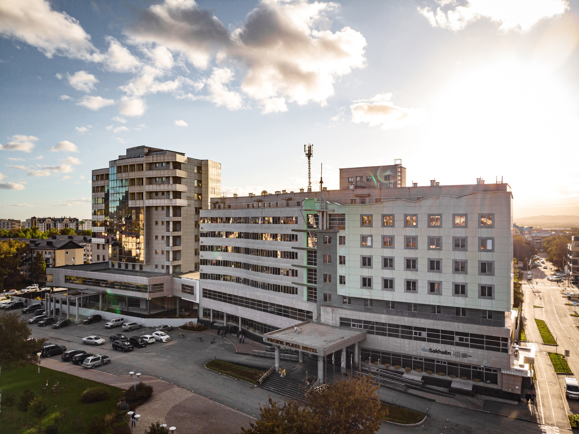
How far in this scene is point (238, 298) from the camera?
75677 mm

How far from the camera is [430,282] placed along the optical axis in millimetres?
51142

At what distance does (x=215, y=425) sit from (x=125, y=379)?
19.8 meters

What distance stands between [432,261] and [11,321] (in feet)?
196

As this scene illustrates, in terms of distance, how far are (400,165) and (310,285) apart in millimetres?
31620

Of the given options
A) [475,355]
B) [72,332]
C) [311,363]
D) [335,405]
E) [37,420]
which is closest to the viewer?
[335,405]

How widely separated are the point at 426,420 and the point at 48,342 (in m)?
67.9

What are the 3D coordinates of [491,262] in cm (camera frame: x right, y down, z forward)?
(2751, 622, 4761)

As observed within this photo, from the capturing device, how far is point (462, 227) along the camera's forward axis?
162 ft

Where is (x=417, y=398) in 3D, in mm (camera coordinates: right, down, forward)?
(17158, 24452, 47006)

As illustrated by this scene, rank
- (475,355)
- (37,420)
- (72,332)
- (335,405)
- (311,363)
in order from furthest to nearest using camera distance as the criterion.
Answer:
(72,332) → (311,363) → (475,355) → (37,420) → (335,405)

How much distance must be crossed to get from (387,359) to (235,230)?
1603 inches

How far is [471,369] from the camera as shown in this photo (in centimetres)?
4932

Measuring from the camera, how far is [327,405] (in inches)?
1264

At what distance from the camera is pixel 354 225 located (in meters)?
56.7

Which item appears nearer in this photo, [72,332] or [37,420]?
[37,420]

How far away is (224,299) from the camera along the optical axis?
78.7 metres

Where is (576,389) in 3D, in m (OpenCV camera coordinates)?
(38.74, 23.40, 47.28)

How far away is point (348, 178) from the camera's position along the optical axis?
79065mm

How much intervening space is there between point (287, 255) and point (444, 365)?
102 ft

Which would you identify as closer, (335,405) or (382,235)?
(335,405)

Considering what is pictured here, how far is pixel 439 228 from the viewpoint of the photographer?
50.8 meters

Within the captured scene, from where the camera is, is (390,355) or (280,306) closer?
(390,355)
